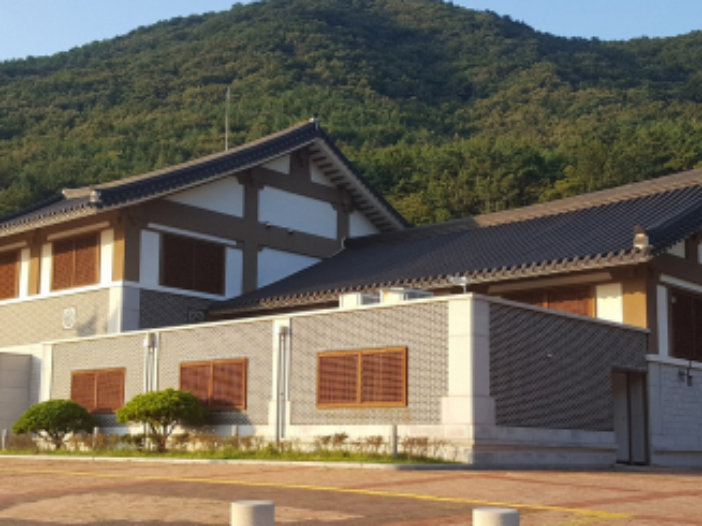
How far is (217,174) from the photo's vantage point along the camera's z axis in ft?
98.9

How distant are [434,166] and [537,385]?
2047 inches

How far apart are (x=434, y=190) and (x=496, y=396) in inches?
1908

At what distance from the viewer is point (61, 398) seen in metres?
28.2

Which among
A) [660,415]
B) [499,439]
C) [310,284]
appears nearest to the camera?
[499,439]

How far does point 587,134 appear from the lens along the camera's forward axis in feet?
254

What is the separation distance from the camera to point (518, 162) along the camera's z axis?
234ft

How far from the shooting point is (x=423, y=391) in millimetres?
20646

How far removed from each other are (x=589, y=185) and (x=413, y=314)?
4843cm

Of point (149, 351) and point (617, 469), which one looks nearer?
point (617, 469)

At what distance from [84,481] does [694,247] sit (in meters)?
16.4

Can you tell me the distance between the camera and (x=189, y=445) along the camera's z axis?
24208 mm

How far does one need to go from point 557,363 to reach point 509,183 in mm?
48272

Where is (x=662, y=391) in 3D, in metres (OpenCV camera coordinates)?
(7.35, 3.04, 24.70)

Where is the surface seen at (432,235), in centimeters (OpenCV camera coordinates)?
(252, -86, 3241)

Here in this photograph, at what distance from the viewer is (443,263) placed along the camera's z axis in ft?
90.0

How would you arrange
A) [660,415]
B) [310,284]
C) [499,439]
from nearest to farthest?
[499,439] → [660,415] → [310,284]

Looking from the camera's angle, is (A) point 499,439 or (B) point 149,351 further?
(B) point 149,351

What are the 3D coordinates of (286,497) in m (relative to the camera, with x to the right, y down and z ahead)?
(-0.95, 3.44, 15.36)

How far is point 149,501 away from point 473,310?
7.49m

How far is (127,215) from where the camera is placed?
2874 centimetres

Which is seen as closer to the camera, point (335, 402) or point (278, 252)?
point (335, 402)

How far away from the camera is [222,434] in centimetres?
2406
